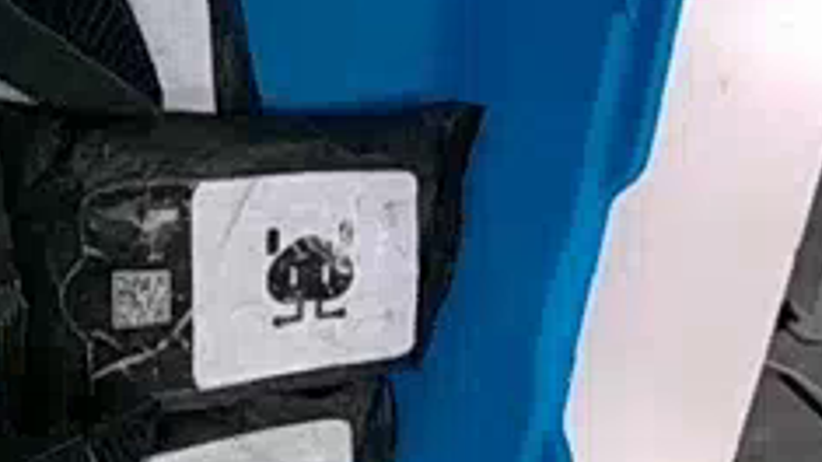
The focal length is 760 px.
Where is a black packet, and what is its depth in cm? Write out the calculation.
Pixel: (232, 243)
Opposite edges: (213, 117), (213, 404)
Size in pixels = 404 − 117 = 287 px
Physical size ≈ 7.4 cm
Distance = focal length × physical size ÷ size in pixels = 760 × 7.4 ÷ 287 = 19.6 cm
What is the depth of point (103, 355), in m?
0.18
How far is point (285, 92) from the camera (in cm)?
22.6
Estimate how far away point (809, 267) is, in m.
1.65
